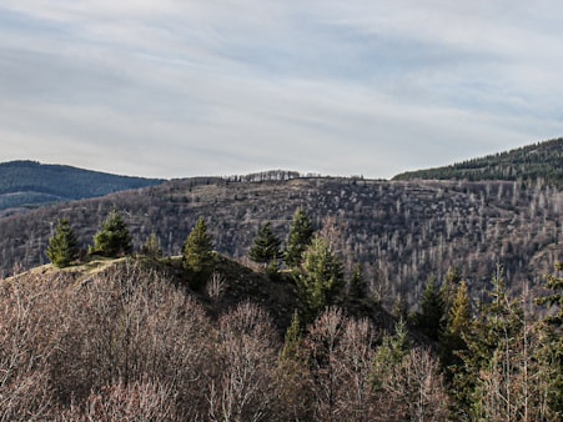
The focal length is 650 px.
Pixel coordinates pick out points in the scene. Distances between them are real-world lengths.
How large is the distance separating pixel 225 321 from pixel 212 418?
2554 centimetres

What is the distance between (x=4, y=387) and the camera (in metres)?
20.3

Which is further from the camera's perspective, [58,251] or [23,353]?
[58,251]

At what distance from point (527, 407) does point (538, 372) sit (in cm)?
217

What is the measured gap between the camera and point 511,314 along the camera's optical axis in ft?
104

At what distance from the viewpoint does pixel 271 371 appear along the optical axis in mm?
39958

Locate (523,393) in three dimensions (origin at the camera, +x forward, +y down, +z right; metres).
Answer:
(24.77, 6.76, 8.92)

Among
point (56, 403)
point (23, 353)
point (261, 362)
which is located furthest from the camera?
point (261, 362)

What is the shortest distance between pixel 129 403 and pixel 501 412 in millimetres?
14023

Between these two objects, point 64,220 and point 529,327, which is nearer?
point 529,327

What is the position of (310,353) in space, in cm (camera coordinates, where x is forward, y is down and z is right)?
(5472, 1189, 230)

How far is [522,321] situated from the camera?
30.9 meters

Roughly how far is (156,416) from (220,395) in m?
14.6

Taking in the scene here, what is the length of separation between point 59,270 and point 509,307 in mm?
42328

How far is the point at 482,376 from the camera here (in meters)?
28.6

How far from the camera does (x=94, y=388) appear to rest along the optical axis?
3320 centimetres

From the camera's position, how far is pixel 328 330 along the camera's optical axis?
5447 cm

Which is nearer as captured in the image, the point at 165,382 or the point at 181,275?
the point at 165,382

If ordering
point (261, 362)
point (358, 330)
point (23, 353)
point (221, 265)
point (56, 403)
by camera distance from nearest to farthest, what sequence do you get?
point (23, 353), point (56, 403), point (261, 362), point (358, 330), point (221, 265)

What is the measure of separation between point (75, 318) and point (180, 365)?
7719 mm

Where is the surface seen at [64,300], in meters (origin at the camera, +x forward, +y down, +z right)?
(47.21, 6.56, -15.98)

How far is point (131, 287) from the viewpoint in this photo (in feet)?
170

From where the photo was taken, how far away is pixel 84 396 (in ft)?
120
